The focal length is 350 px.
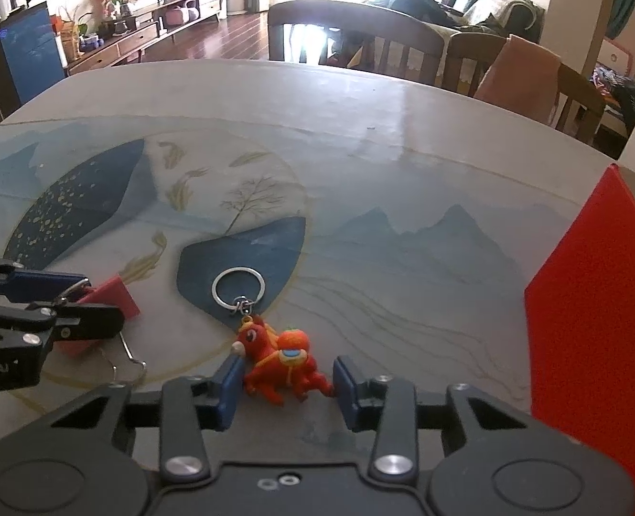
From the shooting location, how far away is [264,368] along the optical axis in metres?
0.149

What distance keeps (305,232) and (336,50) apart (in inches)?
82.81

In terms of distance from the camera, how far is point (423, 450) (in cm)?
13.5

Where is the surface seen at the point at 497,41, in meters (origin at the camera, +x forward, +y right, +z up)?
(0.653, 0.433, 0.516)

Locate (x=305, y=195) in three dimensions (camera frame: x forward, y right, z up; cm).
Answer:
(24.6, -0.8, 4.3)

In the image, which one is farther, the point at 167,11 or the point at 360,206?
the point at 167,11

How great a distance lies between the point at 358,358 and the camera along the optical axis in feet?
0.559

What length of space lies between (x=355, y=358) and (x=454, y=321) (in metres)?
0.062

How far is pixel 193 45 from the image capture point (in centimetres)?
281.8

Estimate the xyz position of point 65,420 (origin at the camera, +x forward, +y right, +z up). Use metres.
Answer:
(0.060, -0.057, -0.037)

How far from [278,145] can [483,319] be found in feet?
0.676

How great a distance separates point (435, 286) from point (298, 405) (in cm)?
10.5

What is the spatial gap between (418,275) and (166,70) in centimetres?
43.9

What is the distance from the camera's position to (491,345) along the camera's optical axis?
0.178m

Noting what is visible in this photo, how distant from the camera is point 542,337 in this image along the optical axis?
16.5 cm

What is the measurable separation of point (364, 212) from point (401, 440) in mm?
188

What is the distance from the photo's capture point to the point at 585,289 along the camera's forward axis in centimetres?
13.4

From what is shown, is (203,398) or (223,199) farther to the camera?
(223,199)

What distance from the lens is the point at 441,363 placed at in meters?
0.170

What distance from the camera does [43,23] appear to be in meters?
1.292

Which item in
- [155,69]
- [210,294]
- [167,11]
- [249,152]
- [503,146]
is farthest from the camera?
[167,11]

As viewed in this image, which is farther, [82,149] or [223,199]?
[82,149]

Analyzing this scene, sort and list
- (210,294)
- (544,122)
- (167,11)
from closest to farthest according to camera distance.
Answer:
(210,294), (544,122), (167,11)
